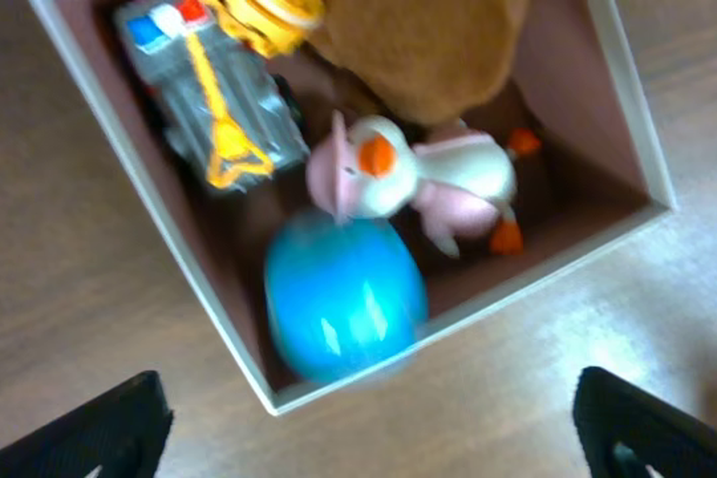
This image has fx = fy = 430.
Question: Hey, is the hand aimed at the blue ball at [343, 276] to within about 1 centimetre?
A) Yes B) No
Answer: B

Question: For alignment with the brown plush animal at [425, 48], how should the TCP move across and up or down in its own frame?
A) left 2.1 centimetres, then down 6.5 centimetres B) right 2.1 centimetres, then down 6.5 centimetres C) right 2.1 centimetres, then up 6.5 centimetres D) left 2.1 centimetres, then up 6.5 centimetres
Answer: C

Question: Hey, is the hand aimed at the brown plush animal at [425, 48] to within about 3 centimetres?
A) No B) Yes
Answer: A

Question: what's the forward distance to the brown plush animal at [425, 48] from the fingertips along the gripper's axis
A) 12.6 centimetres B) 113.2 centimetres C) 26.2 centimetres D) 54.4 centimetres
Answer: A

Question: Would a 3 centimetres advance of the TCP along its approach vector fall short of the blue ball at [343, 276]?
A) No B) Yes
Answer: B

